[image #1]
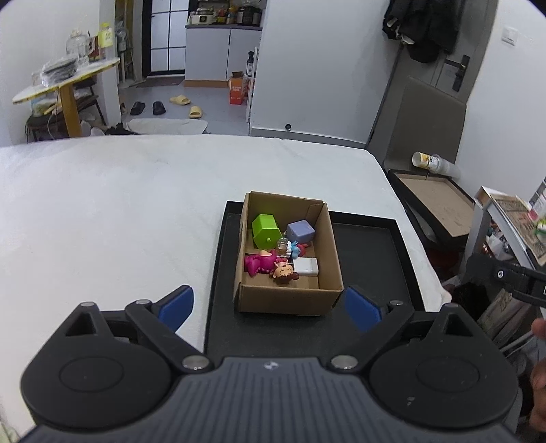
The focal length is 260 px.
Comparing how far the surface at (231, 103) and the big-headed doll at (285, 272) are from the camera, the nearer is the big-headed doll at (285, 272).
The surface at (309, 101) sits 154.4 cm from the camera.
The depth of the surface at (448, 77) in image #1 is 84.6 cm.
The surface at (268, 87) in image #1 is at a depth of 149.1 cm.
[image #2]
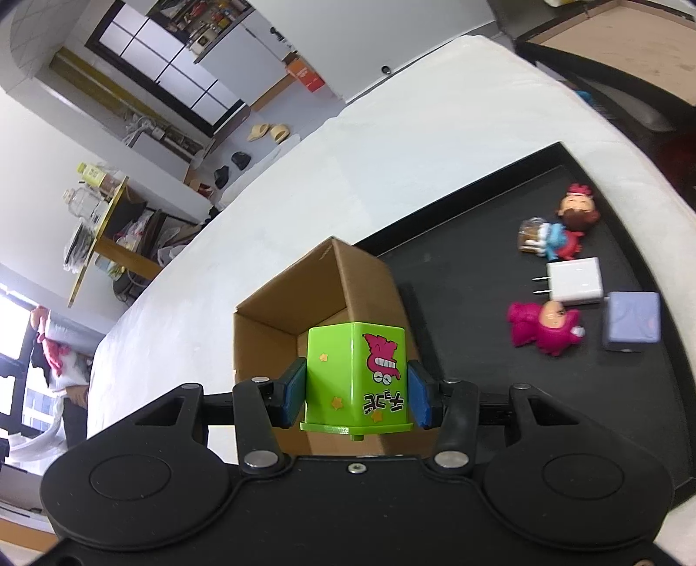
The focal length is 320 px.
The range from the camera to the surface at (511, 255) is 27.4 cm.
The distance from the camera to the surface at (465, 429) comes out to 6.7 cm.
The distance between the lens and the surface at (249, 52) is 182.4 cm.
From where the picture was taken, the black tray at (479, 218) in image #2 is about 30.6 cm away.
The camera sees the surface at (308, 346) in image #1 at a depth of 36.9 cm.
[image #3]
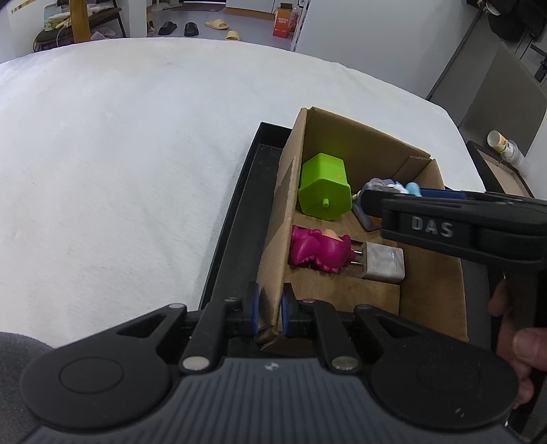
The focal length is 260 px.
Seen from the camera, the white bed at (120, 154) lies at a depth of 25.5 cm.
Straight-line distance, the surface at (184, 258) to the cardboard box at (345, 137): 18.0 cm.
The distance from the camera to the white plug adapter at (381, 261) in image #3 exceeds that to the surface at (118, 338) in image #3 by 15.2 cm.
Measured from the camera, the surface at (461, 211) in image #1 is 74.9 cm away.
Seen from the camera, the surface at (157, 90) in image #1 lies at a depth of 217.9 cm.
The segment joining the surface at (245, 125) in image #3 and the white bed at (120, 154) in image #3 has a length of 16.3 cm.
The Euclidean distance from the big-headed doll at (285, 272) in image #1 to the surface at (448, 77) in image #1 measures 125.1 cm.
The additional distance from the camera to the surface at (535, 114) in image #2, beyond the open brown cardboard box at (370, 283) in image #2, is 5.1 cm.
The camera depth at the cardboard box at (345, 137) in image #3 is 22.0 cm.
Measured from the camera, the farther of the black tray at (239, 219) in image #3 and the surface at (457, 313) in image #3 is the black tray at (239, 219) in image #3.
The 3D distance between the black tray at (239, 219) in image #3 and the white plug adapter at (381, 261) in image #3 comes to 13.7 cm.
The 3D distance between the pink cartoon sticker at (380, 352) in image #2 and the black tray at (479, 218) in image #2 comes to 23.4 cm.
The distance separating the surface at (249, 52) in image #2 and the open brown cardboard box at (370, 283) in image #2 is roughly 247.6 cm.
